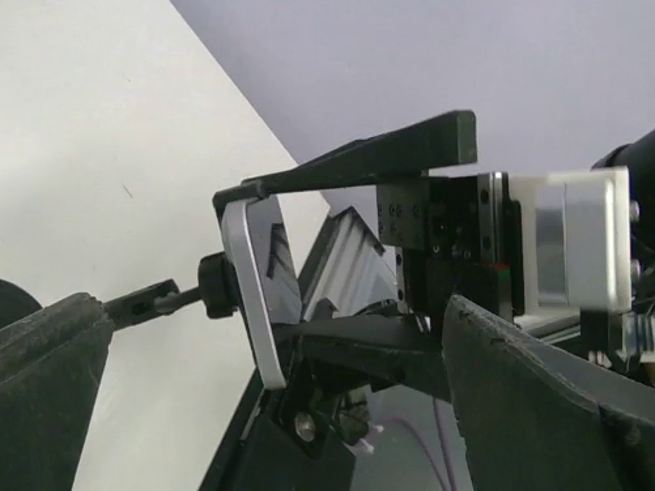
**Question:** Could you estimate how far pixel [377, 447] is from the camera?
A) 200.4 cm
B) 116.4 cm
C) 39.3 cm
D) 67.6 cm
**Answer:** D

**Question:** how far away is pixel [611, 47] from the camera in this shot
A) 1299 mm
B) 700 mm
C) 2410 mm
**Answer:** B

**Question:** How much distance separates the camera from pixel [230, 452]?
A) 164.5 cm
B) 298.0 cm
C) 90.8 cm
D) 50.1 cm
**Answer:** D

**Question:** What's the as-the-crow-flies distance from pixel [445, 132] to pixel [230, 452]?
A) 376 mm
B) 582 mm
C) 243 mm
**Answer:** A

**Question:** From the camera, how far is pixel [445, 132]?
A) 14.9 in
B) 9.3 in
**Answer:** B

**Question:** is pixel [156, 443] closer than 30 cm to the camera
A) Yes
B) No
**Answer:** B

